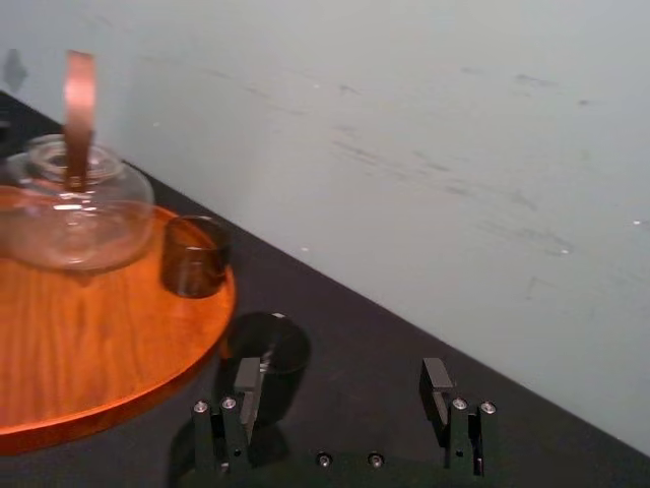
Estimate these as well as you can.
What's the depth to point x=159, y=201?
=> About 22.2 inches.
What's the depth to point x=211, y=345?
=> About 13.3 inches.
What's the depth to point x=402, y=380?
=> About 15.7 inches.
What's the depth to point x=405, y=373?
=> About 16.1 inches.
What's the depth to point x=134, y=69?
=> About 23.1 inches.
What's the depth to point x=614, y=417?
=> About 17.0 inches.
